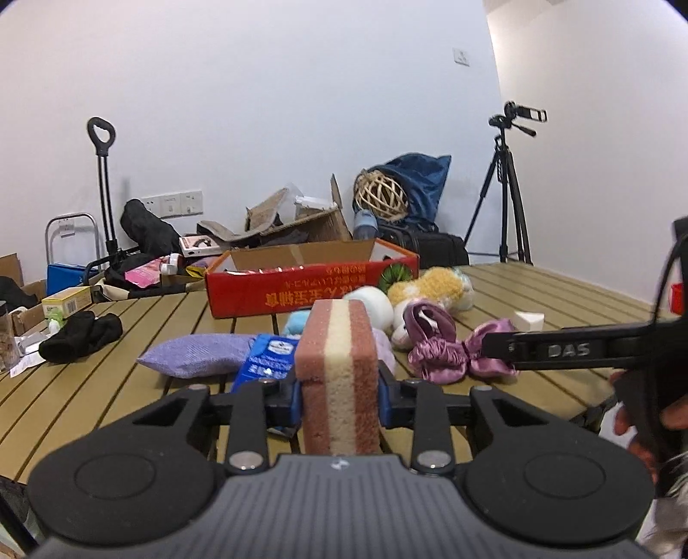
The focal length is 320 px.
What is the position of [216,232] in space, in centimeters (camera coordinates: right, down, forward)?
(-33.6, -14.9, 81.5)

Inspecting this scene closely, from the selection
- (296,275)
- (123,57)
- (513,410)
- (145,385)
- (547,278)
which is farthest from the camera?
(123,57)

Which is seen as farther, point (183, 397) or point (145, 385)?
point (145, 385)

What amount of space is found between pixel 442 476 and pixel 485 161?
161.3 centimetres

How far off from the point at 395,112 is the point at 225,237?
91.9 centimetres

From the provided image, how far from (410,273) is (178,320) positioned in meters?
0.384

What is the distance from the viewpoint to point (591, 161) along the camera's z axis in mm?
1335

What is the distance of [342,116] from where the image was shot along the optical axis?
1.171 metres

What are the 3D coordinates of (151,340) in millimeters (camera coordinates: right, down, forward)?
(-270, 76, 396)

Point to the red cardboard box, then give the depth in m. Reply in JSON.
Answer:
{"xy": [310, 286], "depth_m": 0.479}

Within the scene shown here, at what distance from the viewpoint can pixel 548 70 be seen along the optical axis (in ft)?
4.449

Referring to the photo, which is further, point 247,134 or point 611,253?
point 611,253

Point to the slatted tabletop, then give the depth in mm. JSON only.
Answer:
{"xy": [108, 379], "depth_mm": 284}

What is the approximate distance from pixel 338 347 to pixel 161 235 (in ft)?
3.549

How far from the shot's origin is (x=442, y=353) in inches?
10.52

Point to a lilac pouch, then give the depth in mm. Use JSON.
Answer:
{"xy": [194, 355], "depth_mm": 279}

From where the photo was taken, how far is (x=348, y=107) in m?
1.167

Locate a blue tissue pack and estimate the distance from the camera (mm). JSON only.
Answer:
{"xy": [269, 366], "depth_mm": 234}

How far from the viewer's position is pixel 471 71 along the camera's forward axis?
123.8 centimetres

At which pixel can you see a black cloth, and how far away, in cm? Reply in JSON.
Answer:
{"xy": [82, 342], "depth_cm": 32.4}

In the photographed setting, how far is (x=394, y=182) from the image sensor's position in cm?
110.2

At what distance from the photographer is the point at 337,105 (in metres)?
1.156
